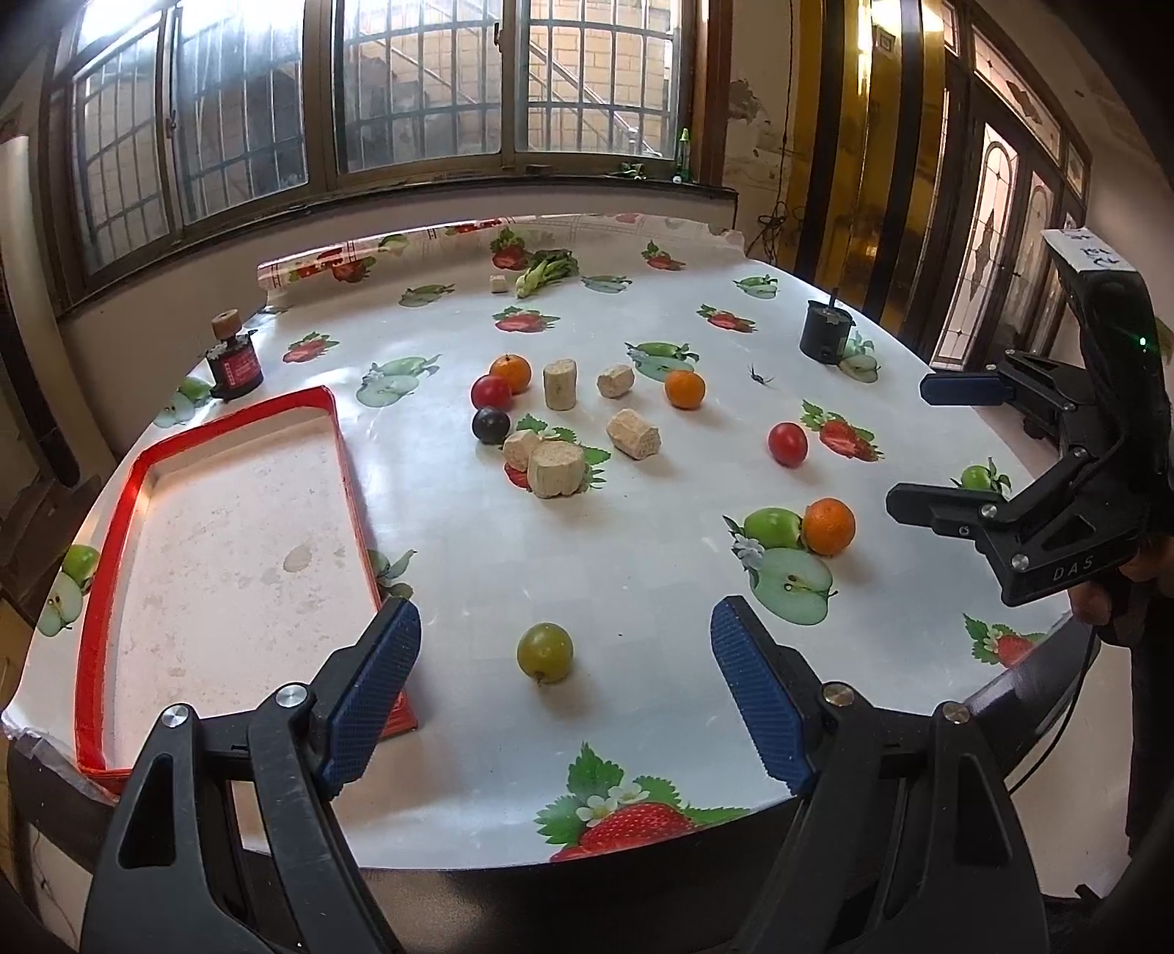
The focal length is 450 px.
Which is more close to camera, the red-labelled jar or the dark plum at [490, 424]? the dark plum
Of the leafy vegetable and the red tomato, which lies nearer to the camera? the red tomato
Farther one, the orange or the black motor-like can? the black motor-like can
